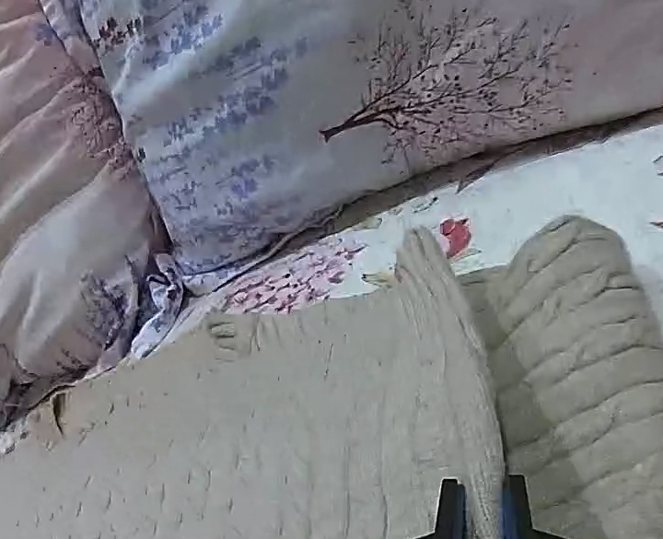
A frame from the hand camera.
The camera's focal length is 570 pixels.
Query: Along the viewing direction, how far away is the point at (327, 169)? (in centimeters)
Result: 32.7 centimeters.
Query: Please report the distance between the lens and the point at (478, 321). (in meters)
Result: It's roughly 0.193 meters from the lens.
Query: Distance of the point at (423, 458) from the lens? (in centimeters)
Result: Roughly 16.4 centimeters.
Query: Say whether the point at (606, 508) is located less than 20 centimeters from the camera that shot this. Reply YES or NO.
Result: YES.
